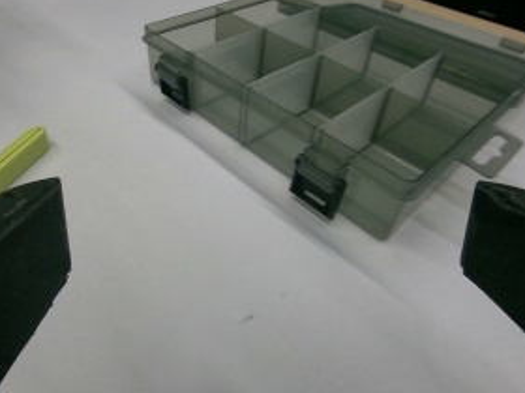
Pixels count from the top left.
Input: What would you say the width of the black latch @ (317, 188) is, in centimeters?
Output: The span of the black latch @ (317, 188) from edge to edge is 2.6 centimeters.
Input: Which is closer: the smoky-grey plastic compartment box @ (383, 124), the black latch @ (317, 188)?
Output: The nearer to the camera, of the smoky-grey plastic compartment box @ (383, 124) and the black latch @ (317, 188), is the black latch.
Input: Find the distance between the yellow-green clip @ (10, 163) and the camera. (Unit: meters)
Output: Seen from the camera, the yellow-green clip @ (10, 163) lies at a depth of 0.208 meters.
